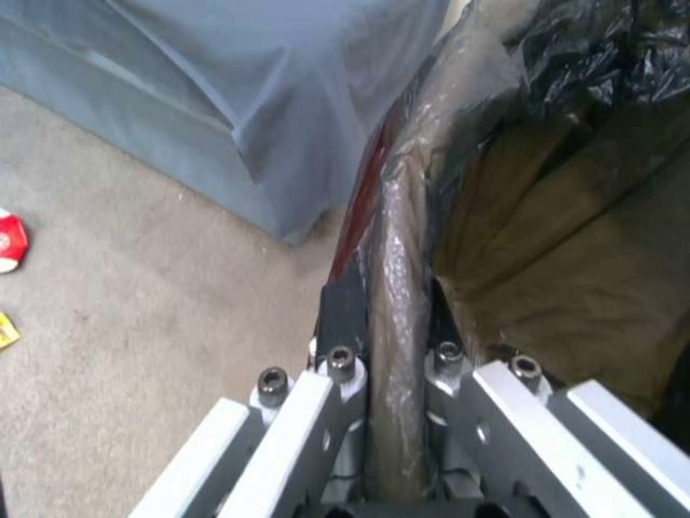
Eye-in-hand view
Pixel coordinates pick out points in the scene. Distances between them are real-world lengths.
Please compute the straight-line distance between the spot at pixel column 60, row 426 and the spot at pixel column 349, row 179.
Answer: That's roughly 17.2 inches.
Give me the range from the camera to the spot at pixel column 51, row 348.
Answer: The depth is 19.2 inches.
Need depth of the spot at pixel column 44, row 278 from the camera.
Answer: It's about 21.6 inches away.
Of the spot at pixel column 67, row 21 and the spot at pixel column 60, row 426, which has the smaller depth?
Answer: The spot at pixel column 60, row 426, it seems.
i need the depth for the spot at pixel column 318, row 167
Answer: 17.4 inches.
